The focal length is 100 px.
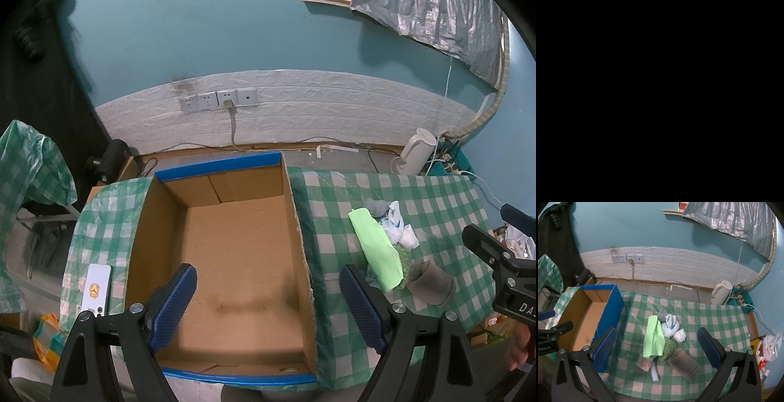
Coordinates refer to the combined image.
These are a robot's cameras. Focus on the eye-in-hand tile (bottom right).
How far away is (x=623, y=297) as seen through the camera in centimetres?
43.1

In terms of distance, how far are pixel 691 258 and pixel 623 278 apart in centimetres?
76.4

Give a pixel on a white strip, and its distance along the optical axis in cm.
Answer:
(654,371), 25.2 cm

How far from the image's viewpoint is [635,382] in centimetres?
22.4

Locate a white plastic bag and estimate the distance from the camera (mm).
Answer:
(670,325), 326 mm

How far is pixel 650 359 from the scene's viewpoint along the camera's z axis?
0.255 metres

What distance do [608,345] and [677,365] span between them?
238mm

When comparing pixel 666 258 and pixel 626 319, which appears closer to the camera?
pixel 626 319

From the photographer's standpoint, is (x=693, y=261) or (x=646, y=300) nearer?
(x=646, y=300)

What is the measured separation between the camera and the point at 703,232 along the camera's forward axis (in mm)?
547

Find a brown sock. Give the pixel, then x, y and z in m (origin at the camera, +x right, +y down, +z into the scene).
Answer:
(683,363), at (0.069, 0.179, 0.236)

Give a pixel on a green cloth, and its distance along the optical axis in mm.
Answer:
[653,339], 278 mm

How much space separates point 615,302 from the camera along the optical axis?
0.334 m

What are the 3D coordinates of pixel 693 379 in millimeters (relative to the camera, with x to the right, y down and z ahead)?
(115, 265, 238)

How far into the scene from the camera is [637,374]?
243 mm

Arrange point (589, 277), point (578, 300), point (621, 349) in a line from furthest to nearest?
point (589, 277) > point (578, 300) > point (621, 349)

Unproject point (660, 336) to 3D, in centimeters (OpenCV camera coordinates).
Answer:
(-0.2, 11.3, 30.6)

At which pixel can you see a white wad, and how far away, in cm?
[681,335], 32.2 cm

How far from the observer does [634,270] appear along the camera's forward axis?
93.6cm

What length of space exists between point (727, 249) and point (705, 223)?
0.332m

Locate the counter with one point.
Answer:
(716,315)

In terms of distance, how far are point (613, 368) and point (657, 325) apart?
22.0cm

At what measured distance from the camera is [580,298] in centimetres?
35.2
